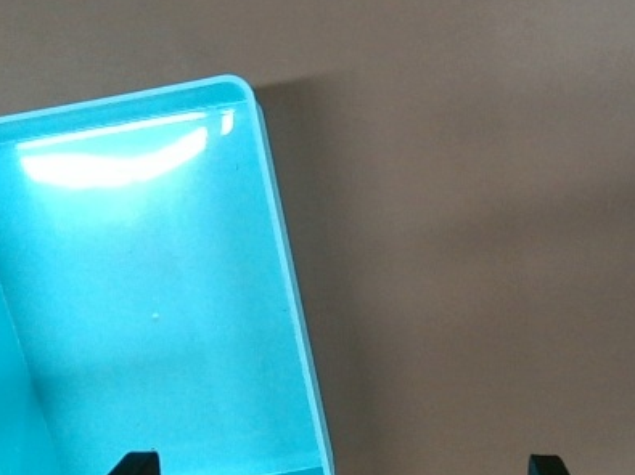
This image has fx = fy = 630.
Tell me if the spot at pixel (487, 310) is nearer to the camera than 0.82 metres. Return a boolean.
true
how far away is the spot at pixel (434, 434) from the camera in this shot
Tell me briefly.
About 0.505 metres.
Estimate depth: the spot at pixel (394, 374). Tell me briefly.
About 0.496 metres from the camera.
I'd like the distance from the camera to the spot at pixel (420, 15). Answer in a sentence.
The camera is 0.444 metres from the spot at pixel (420, 15).
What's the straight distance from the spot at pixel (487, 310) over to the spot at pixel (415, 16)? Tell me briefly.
Straight line: 0.229 metres.
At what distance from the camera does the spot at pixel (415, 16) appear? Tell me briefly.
About 0.445 metres from the camera.
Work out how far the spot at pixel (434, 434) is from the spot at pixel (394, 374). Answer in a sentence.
They're about 0.064 metres apart.
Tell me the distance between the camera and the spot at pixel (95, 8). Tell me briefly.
0.454 metres, roughly.
